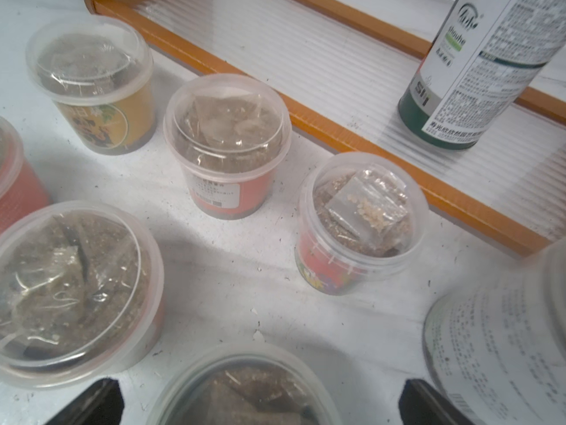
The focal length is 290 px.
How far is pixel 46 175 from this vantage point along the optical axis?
216 millimetres

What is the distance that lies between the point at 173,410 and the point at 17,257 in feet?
0.317

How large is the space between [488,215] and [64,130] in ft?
1.146

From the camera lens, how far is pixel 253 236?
8.45 inches

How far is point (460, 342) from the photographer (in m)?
0.164

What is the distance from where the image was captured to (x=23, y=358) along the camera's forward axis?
0.103 meters

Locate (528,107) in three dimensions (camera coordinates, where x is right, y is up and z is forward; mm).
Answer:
(256, 101, 331)

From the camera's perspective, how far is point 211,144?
176 mm

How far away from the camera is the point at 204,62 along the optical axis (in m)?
0.278

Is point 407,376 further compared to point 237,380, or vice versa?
point 407,376

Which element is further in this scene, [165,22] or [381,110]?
[165,22]

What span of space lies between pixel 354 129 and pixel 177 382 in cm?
24.2

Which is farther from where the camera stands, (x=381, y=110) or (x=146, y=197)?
(x=381, y=110)

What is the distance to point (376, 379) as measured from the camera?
17.7 cm

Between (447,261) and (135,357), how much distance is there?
0.223m

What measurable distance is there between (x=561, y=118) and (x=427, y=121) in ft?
0.569

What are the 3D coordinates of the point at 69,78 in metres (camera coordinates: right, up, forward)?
(-0.141, 0.082, 0.186)

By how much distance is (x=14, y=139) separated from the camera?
159 mm

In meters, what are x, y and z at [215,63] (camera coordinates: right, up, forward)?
(-0.065, 0.131, 0.279)

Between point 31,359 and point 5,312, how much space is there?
0.90 inches

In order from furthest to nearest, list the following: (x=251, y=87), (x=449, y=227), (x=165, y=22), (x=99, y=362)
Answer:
1. (x=165, y=22)
2. (x=449, y=227)
3. (x=251, y=87)
4. (x=99, y=362)

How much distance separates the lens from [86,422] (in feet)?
0.233

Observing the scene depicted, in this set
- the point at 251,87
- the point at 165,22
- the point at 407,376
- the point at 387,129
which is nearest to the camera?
the point at 407,376
